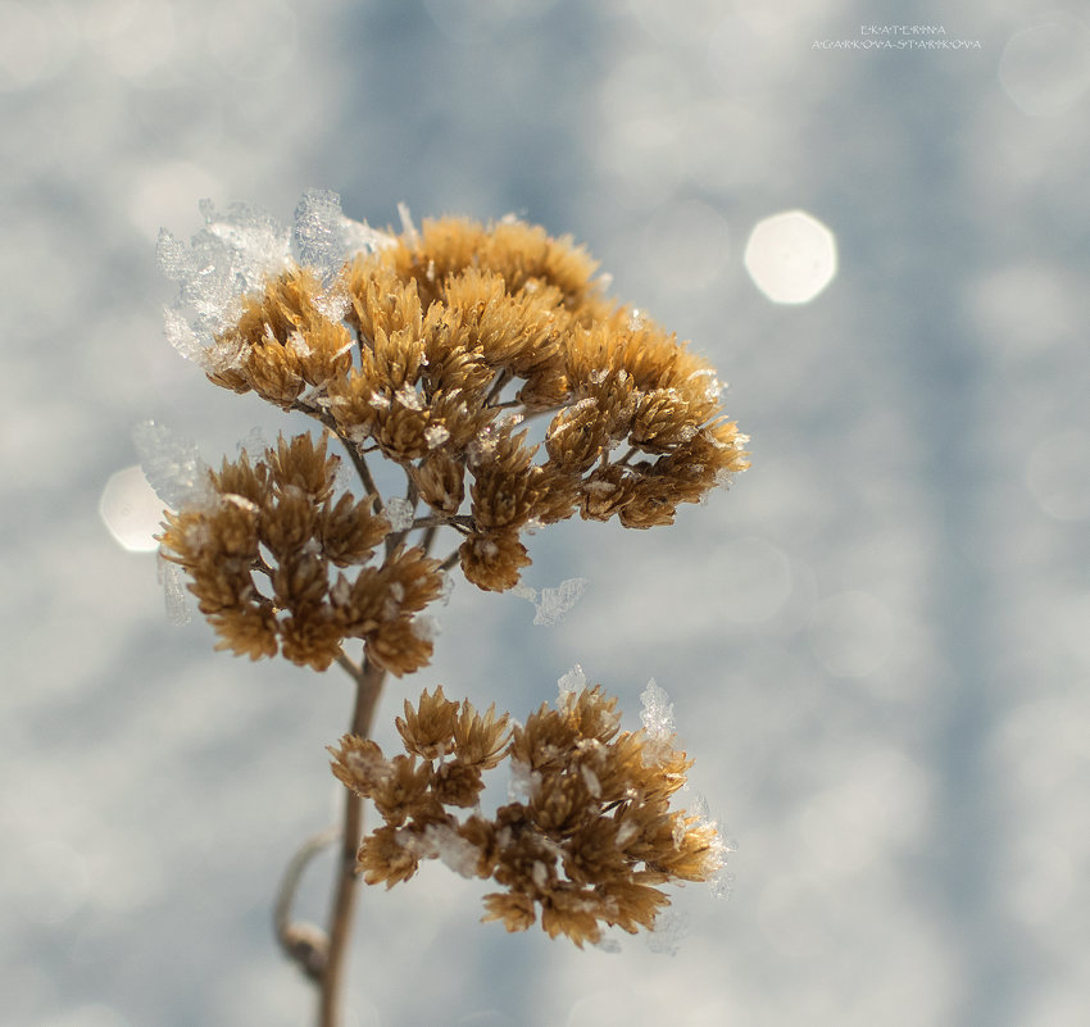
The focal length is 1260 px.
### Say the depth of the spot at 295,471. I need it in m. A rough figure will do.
Roughly 0.07 m from the viewpoint.

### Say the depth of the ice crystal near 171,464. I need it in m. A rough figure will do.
Roughly 0.07 m from the viewpoint.

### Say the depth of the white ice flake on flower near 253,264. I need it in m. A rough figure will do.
Roughly 0.08 m from the viewpoint.

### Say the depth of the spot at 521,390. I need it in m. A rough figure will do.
Roughly 0.08 m from the viewpoint.

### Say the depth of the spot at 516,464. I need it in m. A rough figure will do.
Roughly 0.07 m from the viewpoint.

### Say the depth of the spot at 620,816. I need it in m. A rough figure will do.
Roughly 0.07 m from the viewpoint.

